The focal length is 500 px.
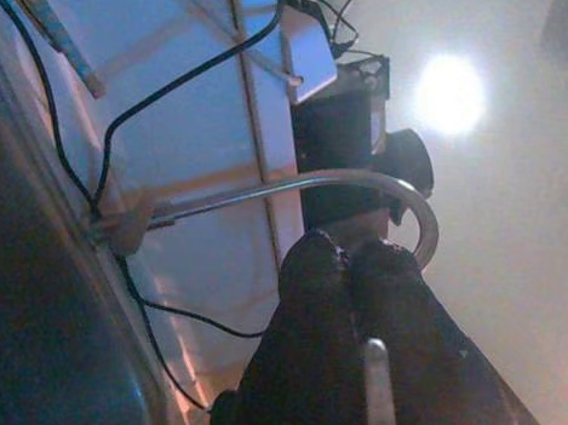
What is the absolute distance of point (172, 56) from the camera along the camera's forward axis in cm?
45.3

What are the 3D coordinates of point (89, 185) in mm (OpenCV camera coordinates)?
(-192, -26, 489)

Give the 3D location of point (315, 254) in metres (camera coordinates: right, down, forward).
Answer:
(0.006, 0.008, 0.087)

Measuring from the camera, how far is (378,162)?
0.753m

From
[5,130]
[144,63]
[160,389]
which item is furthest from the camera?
[160,389]

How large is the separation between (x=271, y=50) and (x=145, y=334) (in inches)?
14.31

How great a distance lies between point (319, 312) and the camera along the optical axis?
72mm

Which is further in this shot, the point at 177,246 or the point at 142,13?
the point at 177,246

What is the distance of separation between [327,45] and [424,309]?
42.8cm

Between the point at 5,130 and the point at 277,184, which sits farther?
the point at 277,184

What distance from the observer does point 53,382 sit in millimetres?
499

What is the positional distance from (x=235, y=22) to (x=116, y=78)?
119 millimetres

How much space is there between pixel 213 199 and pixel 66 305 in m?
0.172

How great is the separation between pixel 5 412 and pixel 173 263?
0.761 feet

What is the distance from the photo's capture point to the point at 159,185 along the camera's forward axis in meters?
0.527

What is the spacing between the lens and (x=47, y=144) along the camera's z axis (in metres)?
0.420

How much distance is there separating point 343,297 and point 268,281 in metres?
0.611

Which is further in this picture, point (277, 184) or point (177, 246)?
point (177, 246)

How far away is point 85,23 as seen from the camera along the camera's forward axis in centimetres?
42.3

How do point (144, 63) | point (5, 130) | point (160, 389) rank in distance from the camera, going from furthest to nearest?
point (160, 389), point (144, 63), point (5, 130)

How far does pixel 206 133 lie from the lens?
0.509 metres

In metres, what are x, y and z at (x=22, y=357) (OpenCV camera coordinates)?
(-0.252, 0.140, 0.475)

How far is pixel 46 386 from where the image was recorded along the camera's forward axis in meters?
0.497
